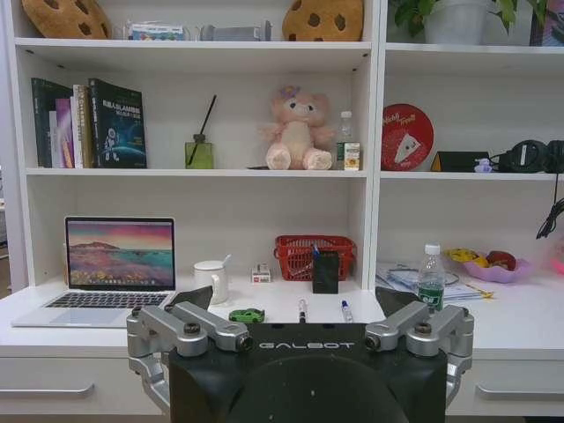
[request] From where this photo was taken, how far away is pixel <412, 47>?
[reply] 931 millimeters
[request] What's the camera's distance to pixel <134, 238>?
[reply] 930 millimeters
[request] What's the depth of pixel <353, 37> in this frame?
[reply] 1008 millimeters
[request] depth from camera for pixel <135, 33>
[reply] 969 millimeters
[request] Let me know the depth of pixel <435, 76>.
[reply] 1151 millimeters
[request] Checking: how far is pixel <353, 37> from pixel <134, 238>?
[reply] 850 millimeters
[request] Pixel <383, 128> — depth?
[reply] 1107 millimeters
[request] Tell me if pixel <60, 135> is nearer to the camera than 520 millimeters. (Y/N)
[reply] N
